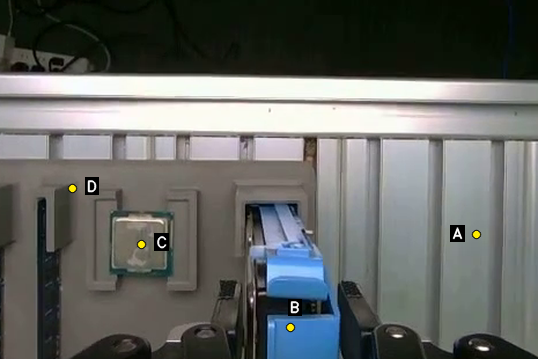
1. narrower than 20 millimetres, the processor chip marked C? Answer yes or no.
No
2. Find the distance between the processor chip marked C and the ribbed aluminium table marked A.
207 millimetres
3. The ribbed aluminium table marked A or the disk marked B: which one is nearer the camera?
The disk
